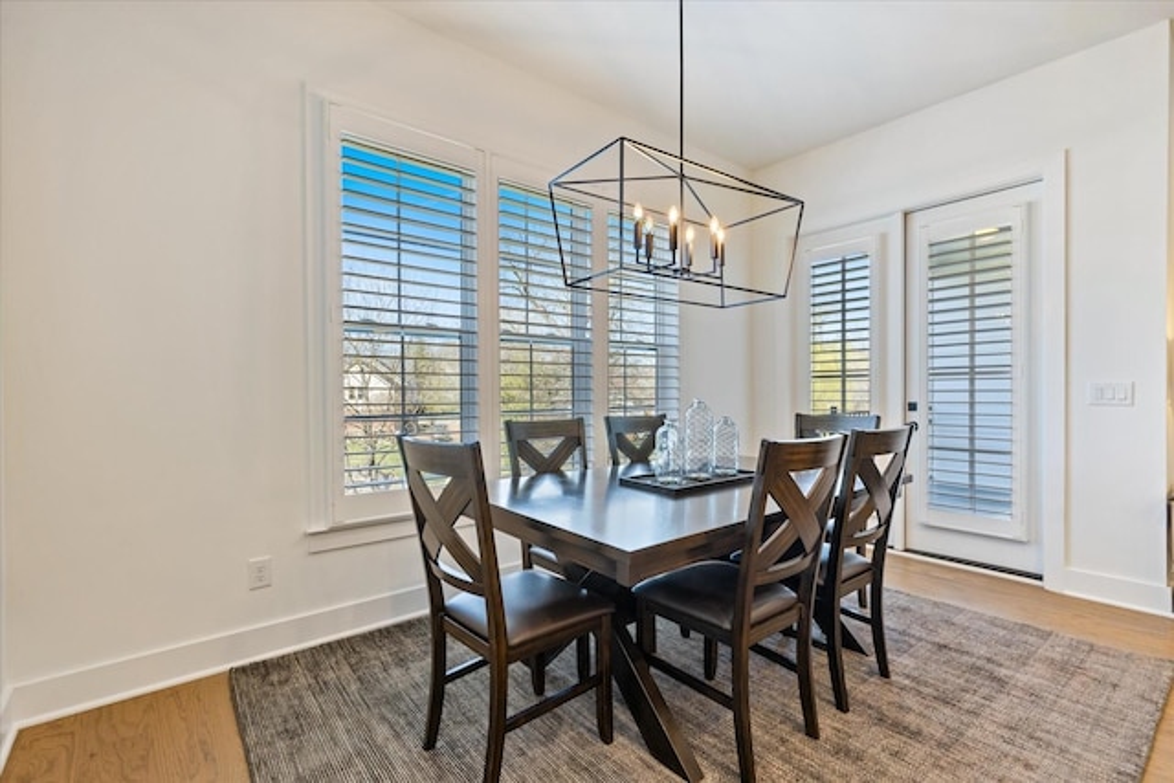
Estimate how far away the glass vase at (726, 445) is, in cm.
242.6
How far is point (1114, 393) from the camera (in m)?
2.857
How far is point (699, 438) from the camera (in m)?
2.332
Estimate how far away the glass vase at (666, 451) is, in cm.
228.5
